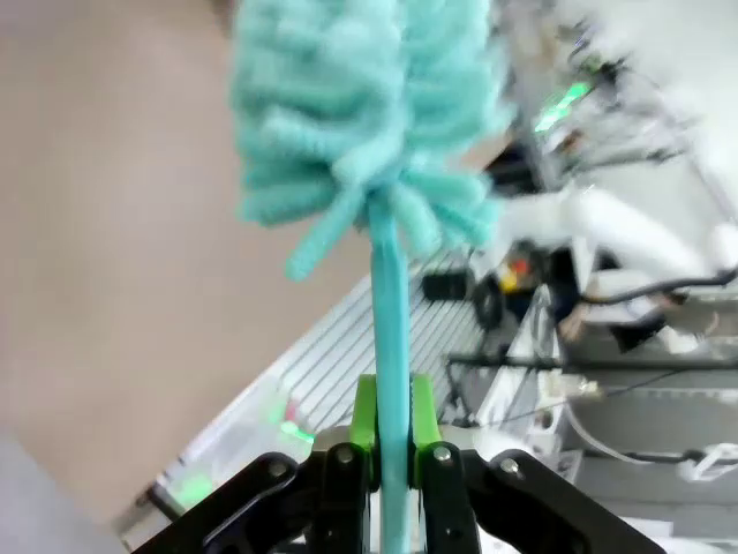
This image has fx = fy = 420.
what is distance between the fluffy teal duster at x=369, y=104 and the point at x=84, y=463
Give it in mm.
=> 367 mm.
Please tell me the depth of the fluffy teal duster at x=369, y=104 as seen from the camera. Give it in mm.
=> 86 mm.
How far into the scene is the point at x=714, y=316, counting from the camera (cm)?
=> 305.6 cm.
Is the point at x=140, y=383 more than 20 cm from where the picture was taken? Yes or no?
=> Yes.
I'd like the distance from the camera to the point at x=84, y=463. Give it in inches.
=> 10.9 in.
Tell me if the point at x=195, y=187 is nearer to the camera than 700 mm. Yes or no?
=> Yes.
